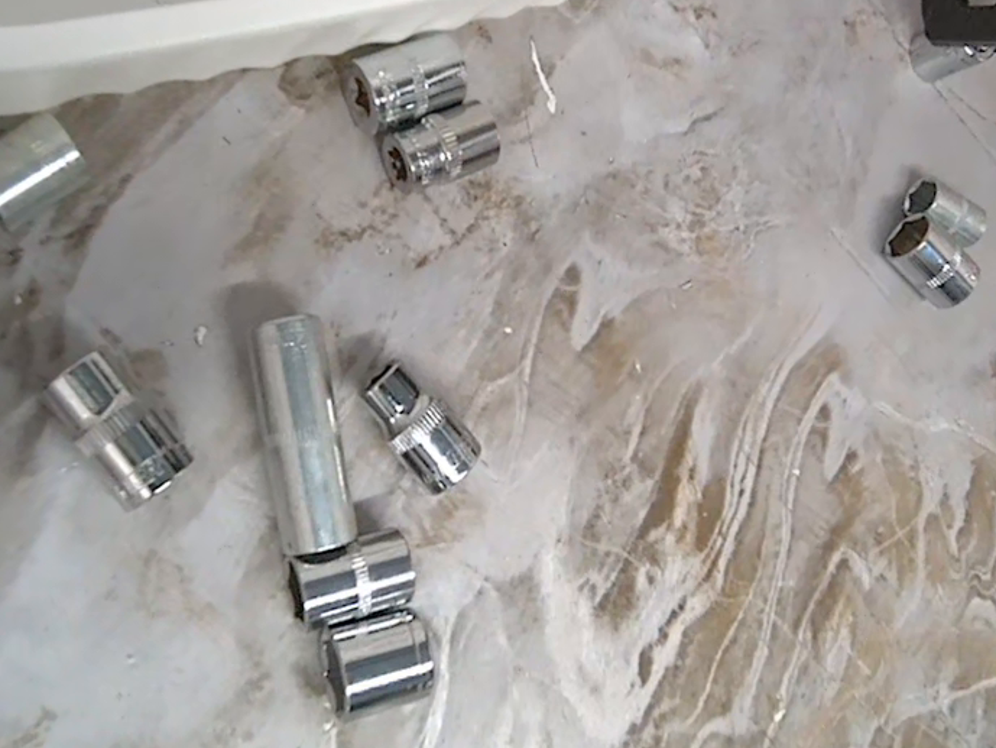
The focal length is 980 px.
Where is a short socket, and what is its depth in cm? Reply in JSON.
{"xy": [437, 446], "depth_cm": 22.2}
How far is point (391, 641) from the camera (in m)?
0.211
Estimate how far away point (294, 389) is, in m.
0.208
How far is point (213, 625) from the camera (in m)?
0.210
